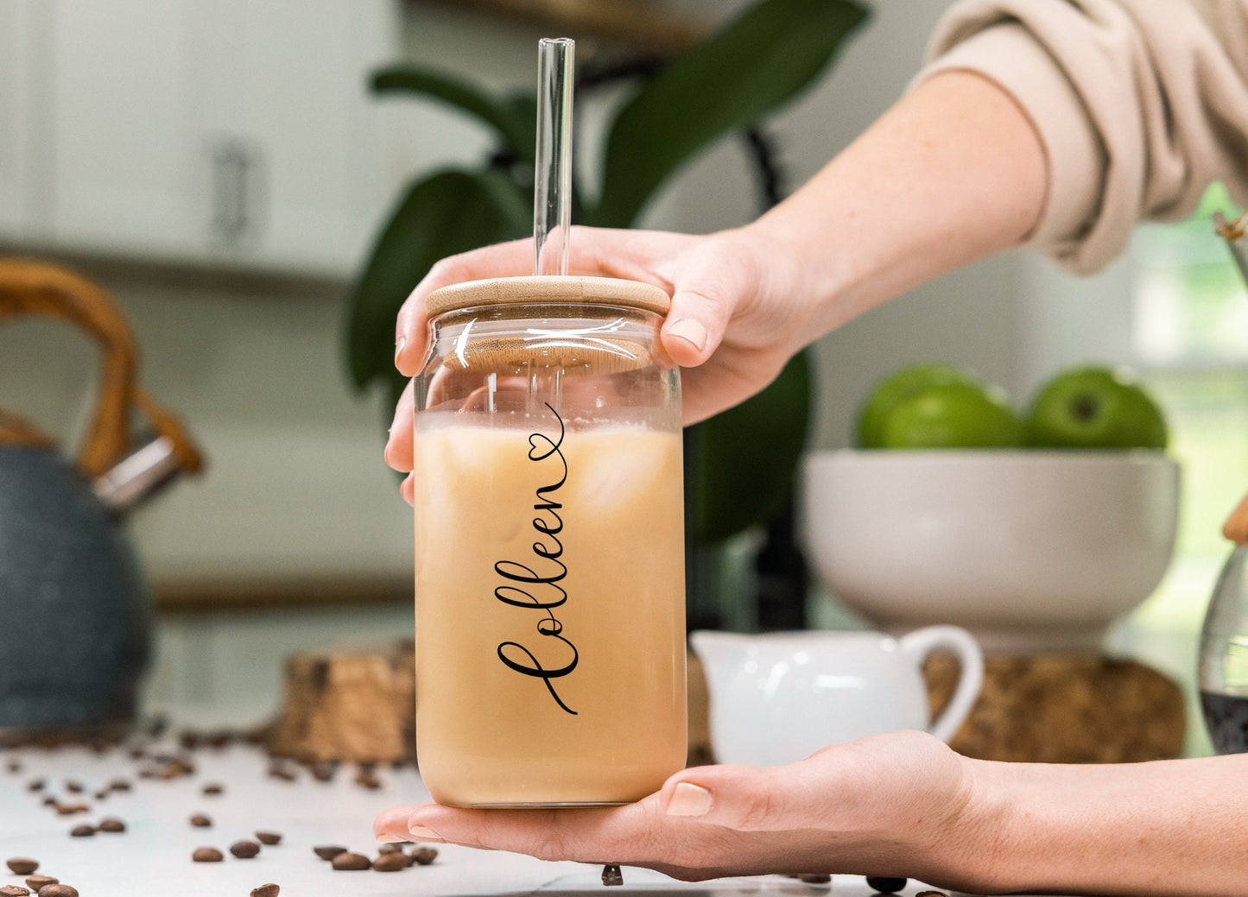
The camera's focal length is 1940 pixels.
Input: Is the white bowl out past 66 cm from the camera? Return a boolean.
Output: true
Input: Is the bamboo lid out past 80 cm from the camera? Return a boolean.
Output: false
Input: Is the white creamer pitcher out past 100 cm from the camera? Return a boolean.
Output: false
Input: Is the glass can cup out past 40 cm from the camera? Return a boolean.
Output: true
Input: Is the glass straw out past 100 cm from the camera? Return a boolean.
Output: false
Input: Is the spot at (312,729) out past 200 cm from the camera? Return a boolean.
Output: false
Input: What's the camera's distance to the spot at (111,555)? Use centimeters.
Output: 99.9
